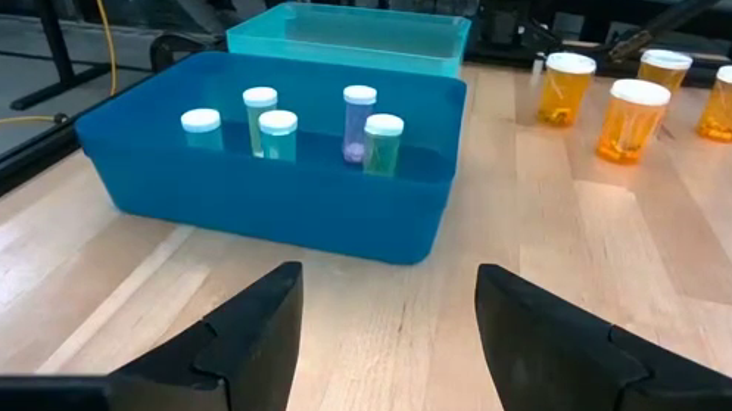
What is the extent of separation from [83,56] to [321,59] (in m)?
2.886

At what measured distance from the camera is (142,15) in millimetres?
3033

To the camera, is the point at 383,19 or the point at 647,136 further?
the point at 383,19

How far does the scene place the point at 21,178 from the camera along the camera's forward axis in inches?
14.55

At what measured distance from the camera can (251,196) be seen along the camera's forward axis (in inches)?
12.04

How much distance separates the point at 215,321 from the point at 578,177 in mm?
413

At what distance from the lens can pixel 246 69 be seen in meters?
0.453

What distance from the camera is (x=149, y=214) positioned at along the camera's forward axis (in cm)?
33.8

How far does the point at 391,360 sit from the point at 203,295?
11.9cm

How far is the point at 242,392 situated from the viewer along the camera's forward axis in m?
0.066

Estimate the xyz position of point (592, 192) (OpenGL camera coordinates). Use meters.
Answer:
(0.190, 0.011, -0.408)

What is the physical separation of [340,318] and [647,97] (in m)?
0.333

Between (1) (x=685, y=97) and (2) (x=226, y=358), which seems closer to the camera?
(2) (x=226, y=358)

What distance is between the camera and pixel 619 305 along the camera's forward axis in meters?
0.298

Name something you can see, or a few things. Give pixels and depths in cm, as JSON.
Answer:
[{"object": "blue bin", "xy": [286, 192], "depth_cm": 29.7}]

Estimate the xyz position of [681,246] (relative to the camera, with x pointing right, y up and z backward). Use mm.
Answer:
(228, -30, -351)

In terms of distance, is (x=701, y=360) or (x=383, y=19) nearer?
(x=701, y=360)

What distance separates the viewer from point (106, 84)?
243.6 cm
